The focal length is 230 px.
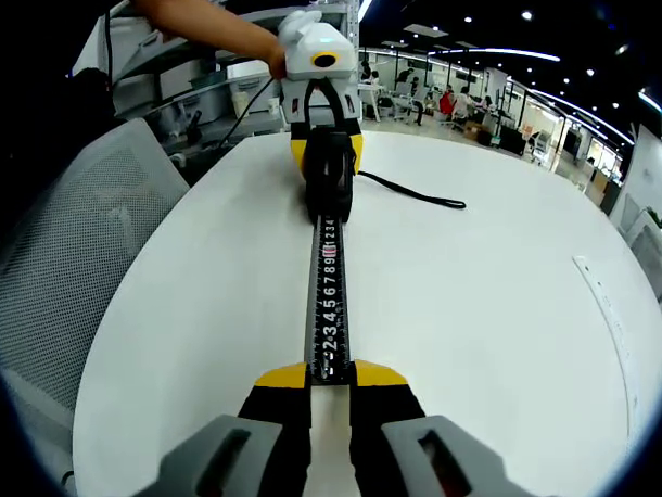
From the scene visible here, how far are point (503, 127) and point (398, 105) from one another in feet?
7.261

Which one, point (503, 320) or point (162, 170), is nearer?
point (503, 320)

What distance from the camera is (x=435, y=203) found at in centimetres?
26.3

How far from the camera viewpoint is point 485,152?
1.571ft

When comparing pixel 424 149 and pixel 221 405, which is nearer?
pixel 221 405

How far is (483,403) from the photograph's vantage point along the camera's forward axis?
0.320ft

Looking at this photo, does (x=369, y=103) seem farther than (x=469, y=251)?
Yes

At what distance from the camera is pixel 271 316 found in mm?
154

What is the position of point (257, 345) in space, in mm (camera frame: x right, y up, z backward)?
(-49, -64, -137)

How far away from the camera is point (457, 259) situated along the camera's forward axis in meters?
0.192

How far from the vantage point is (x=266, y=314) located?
155mm

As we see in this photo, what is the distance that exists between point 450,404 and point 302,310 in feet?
0.393

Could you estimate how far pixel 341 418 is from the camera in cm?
10.3

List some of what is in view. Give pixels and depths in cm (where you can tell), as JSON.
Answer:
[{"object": "white power strip", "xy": [610, 318]}, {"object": "blade", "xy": [328, 302], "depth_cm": 15.1}, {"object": "grey mesh chair", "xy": [80, 238]}, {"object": "black tape measure case", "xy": [330, 171], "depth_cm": 19.8}]

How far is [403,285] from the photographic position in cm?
17.2

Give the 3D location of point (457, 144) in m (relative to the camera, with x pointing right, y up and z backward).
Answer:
(0.327, 0.273, -0.490)

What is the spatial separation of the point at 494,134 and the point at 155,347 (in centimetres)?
514.9

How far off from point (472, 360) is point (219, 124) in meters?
1.368
